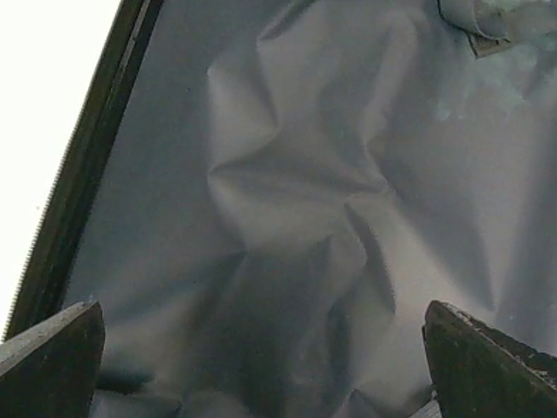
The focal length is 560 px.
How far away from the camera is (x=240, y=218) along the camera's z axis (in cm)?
36.0

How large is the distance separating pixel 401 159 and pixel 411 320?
10.3 cm

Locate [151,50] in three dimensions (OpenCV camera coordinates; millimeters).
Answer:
(-69, -85, 305)

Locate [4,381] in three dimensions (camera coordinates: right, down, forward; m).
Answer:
(-0.047, 0.029, 0.091)

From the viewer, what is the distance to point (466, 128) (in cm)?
37.9

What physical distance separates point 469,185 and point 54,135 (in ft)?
0.96

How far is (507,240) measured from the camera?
1.154 feet

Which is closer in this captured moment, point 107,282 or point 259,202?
point 107,282

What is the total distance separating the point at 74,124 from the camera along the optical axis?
10.68 inches

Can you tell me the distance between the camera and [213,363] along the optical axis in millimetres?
335

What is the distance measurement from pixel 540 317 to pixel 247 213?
0.19 metres

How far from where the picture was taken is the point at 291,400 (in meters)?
0.31

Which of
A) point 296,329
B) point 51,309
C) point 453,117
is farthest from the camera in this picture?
point 453,117

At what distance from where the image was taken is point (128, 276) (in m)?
0.31

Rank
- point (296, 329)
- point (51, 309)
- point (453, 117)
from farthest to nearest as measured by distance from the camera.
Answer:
point (453, 117) → point (296, 329) → point (51, 309)

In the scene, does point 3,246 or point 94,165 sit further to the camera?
point 3,246

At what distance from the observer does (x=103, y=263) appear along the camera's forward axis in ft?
0.94

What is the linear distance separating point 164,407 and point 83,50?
0.27 meters

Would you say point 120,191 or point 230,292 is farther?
point 230,292

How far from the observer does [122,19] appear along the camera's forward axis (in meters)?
0.29

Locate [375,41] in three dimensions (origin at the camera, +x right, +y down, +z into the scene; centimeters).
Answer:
(6.6, -11.2, 38.7)

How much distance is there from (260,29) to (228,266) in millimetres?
168

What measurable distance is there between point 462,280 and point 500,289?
24 mm
